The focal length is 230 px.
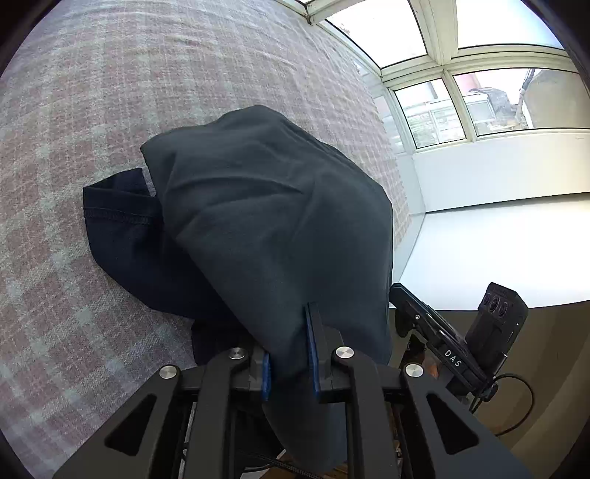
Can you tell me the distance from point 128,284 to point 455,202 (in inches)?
49.77

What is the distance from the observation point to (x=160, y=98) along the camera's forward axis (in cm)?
13.8

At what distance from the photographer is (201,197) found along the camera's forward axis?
0.099 metres

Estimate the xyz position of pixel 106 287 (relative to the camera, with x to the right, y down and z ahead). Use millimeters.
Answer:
(-118, 24, 108)

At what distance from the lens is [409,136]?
963 mm

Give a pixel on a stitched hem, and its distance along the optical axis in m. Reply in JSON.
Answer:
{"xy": [117, 212], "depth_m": 0.108}

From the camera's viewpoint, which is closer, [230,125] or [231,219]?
[231,219]

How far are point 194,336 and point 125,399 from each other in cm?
7.6

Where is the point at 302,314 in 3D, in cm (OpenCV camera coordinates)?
(0.6, 3.3, 11.5)

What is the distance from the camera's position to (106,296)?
0.107m

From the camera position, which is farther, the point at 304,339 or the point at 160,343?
the point at 160,343

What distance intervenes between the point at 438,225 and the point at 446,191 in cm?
26.0

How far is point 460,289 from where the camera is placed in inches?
16.14

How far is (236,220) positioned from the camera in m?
0.104

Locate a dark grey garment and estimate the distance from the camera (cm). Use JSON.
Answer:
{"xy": [266, 206], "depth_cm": 11.8}

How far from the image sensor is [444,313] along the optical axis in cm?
37.8

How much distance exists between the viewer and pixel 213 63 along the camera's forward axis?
6.94 inches

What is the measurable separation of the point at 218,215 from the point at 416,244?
0.786 metres

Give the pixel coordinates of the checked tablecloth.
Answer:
[92,92]

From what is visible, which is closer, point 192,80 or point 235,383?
point 235,383
